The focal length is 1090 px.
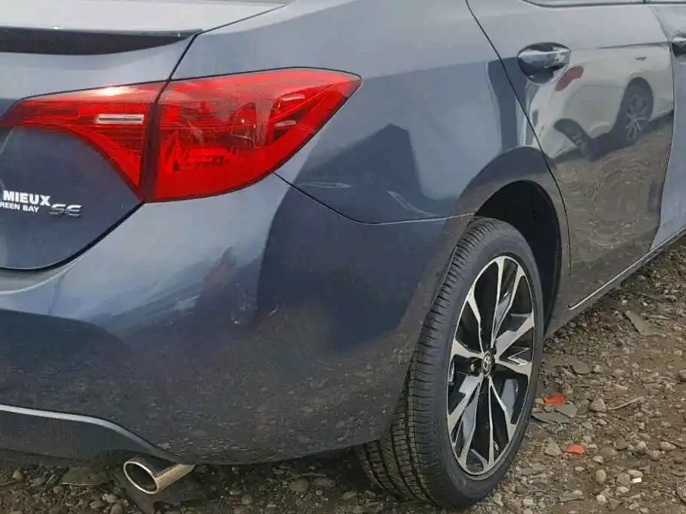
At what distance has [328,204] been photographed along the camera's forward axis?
6.84 ft

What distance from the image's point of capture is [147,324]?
6.43ft

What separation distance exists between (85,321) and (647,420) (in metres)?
1.99

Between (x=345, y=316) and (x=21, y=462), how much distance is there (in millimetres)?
707

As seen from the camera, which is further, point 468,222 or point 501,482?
point 501,482

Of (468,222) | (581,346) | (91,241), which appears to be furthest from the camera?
(581,346)

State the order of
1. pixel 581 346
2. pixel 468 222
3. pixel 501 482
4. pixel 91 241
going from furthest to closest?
pixel 581 346 → pixel 501 482 → pixel 468 222 → pixel 91 241

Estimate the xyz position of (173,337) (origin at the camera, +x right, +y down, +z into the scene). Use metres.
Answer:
(-0.31, 0.15, 1.98)

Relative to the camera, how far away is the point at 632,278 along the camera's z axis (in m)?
4.60

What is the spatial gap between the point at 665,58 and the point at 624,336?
3.43 feet

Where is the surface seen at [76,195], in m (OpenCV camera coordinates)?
(-0.49, -0.11, 1.97)

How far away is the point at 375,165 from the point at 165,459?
2.32 ft

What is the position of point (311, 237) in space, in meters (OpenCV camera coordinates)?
(-0.06, -0.04, 2.06)

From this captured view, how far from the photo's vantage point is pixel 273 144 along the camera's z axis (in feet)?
6.58

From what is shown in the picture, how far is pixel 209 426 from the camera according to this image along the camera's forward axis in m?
2.10

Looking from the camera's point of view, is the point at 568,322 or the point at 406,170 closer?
the point at 406,170

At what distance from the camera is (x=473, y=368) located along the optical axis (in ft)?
8.89

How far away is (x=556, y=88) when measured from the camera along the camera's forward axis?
2.80 meters

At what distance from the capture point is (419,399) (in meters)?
2.47

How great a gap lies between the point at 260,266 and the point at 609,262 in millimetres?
1675

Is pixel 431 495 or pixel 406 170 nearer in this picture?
pixel 406 170

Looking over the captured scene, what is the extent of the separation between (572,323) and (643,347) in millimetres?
291

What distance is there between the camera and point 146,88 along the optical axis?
1941mm
